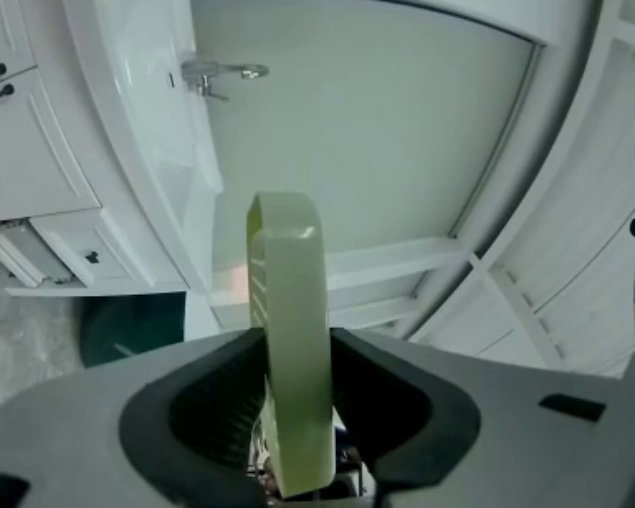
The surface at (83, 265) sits 504 mm from the camera.
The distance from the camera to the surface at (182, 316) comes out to 826 mm.
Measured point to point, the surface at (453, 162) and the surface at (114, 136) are 1654 mm apart.
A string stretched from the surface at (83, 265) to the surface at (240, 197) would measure 828 mm.
